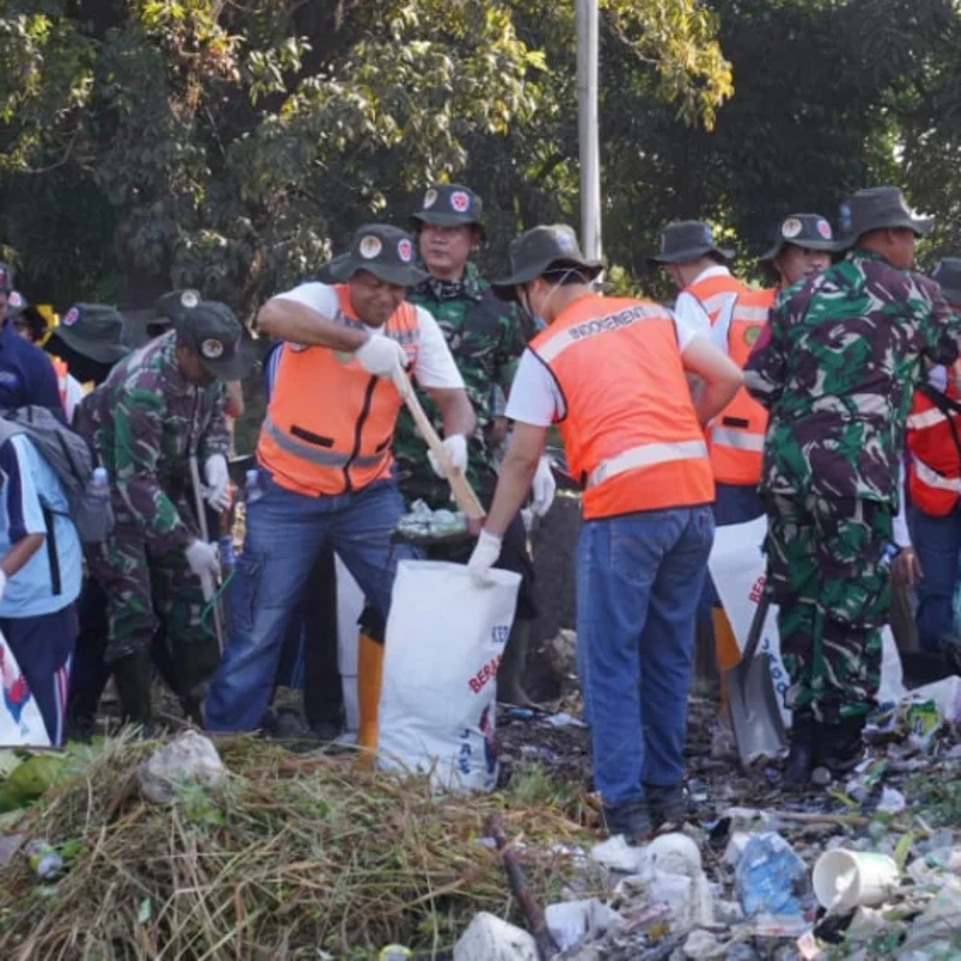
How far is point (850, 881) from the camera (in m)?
4.277
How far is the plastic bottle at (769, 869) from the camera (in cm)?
464.8
